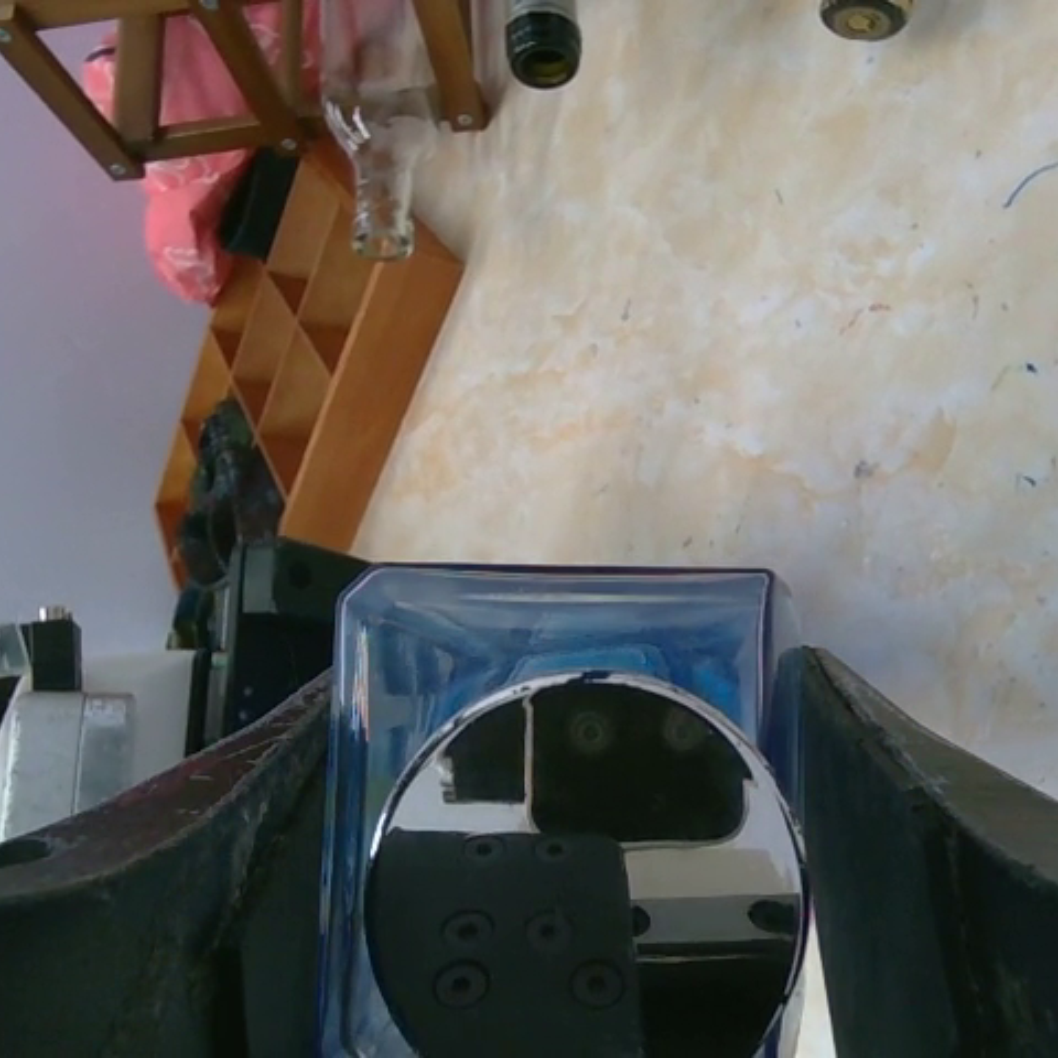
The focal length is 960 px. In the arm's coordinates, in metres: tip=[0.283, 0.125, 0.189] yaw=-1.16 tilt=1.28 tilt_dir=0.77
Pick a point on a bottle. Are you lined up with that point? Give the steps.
Bottle: at (560, 60)
Going straight down, the gripper lands at: (596, 666)
Offset right in the image ~ -0.129 m
Offset up in the image ~ 0.244 m
Image right, in the arm's axes = (cos(yaw), sin(yaw)) = (cos(-1.16), sin(-1.16)) = (0.399, -0.917)
Image up, in the arm's axes = (-sin(yaw), cos(yaw)) = (0.917, 0.399)
Move = offset right * image right + offset up * image up = -0.129 * (0.399, -0.917) + 0.244 * (0.917, 0.399) = (0.172, 0.216) m
Goal = tip + move = (0.283, 0.125) + (0.172, 0.216) = (0.455, 0.341) m
Distance to move = sqrt(0.172**2 + 0.216**2) = 0.276 m
Lined up (within 0.02 m)? 0.276 >= 0.02, so no
